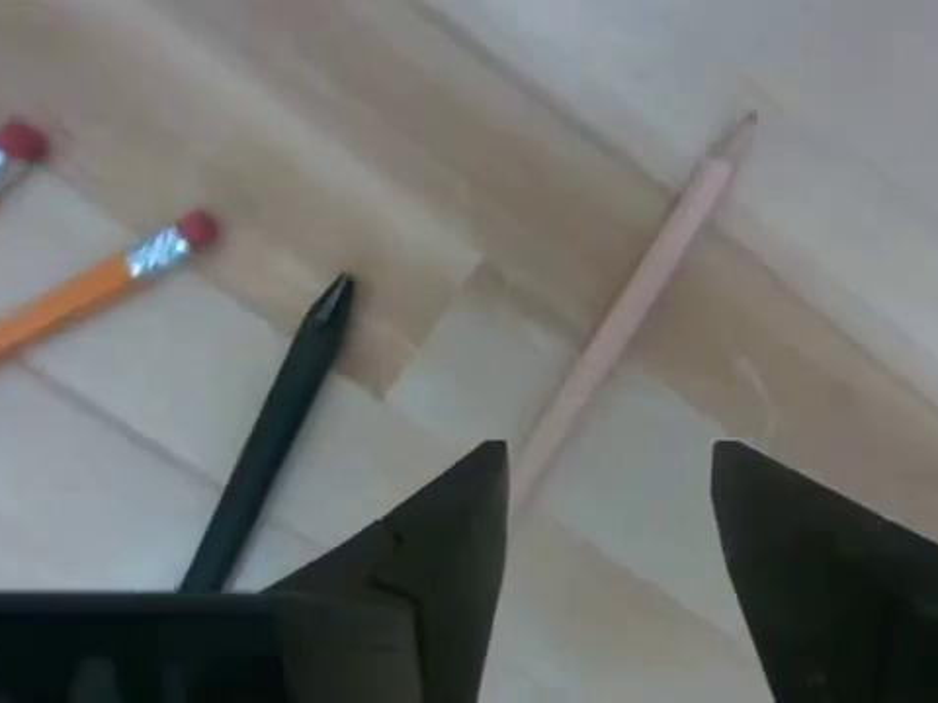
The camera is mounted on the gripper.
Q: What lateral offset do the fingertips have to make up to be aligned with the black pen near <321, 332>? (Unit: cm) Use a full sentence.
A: The left-right offset of the black pen near <321, 332> with respect to the end effector is 6.3 cm left.
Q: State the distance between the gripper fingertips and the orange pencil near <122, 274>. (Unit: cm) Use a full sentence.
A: The straight-line distance between the gripper tips and the orange pencil near <122, 274> is 12.0 cm.
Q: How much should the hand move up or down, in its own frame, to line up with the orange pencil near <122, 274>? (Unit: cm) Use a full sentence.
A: For the arm to point straight at the orange pencil near <122, 274>, its up/down shift in the tool frame is 2.2 cm up.
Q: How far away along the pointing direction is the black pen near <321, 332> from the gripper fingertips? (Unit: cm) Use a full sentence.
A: Measured along the approach axis, the fingertips are short of the black pen near <321, 332> by 4.1 cm.
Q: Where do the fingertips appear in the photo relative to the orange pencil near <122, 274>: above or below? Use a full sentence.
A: In the photo, the fingertips are below the orange pencil near <122, 274>.
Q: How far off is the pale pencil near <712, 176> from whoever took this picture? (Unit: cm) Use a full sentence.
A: Along the camera's viewing axis, the pale pencil near <712, 176> is 13.8 cm out.
